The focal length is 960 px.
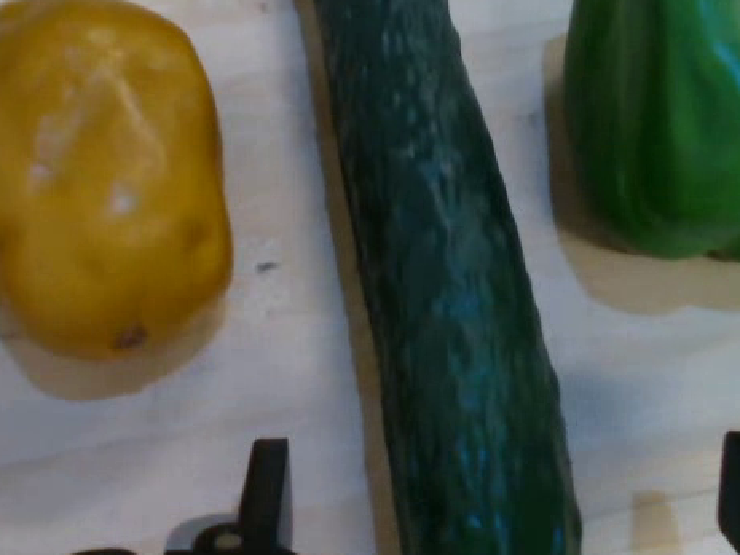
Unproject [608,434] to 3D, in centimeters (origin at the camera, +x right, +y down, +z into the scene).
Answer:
(5.6, 3.7, 23.1)

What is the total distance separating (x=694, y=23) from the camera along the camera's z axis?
0.204 meters

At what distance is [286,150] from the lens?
26.0 cm

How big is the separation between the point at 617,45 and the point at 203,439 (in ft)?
0.436

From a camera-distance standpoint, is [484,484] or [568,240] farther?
[568,240]

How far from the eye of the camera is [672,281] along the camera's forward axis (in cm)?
24.7

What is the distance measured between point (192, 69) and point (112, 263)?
0.050 meters

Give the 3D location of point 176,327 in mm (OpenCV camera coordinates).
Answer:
(-43, 11, 213)

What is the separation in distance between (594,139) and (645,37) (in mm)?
27

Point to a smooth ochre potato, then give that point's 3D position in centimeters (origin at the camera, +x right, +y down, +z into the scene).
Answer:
[88,171], at (-5.8, -2.2, 19.8)

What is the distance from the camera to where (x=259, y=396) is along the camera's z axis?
234 millimetres

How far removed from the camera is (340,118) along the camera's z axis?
0.776 feet

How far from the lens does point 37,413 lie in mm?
231

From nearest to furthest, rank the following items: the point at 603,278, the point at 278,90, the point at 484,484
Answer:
the point at 484,484, the point at 603,278, the point at 278,90

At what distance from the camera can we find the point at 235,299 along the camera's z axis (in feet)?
0.798

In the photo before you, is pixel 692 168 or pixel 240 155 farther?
pixel 240 155

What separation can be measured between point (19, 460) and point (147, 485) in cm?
3.2

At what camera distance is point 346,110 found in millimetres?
233
